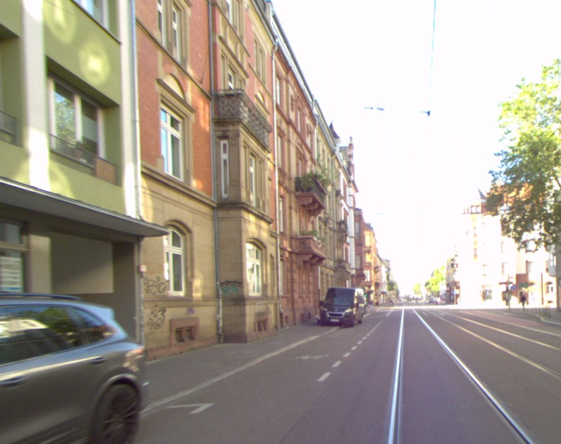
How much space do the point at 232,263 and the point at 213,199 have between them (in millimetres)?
2416

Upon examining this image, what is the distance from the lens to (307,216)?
3396 centimetres

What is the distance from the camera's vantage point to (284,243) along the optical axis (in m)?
27.7

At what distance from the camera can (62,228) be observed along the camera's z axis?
11.0 meters

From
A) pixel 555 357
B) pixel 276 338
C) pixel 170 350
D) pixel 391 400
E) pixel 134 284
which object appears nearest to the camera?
pixel 391 400

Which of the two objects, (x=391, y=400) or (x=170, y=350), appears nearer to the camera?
(x=391, y=400)

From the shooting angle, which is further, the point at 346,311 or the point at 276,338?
the point at 346,311

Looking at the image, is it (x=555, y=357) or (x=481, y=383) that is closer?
(x=481, y=383)

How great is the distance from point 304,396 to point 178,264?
370 inches

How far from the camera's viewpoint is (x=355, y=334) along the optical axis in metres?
21.9

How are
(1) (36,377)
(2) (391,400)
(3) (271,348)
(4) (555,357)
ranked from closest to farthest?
(1) (36,377) → (2) (391,400) → (4) (555,357) → (3) (271,348)

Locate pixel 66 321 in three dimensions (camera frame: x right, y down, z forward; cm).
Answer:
(-206, 105, 533)

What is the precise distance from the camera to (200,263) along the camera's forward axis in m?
17.0

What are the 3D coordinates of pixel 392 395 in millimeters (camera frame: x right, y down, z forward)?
(1889, 2960, 7475)

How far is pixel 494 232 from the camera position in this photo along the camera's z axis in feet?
240

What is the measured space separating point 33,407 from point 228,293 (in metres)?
13.7

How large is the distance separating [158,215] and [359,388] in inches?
337

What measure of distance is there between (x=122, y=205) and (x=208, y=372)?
180 inches

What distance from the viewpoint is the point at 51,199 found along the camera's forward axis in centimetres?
1073

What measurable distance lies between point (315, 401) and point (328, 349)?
832 cm

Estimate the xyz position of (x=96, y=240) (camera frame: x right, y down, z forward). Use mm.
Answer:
(-3866, 529, 11913)

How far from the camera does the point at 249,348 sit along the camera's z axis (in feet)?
53.5

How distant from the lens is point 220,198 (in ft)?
61.0
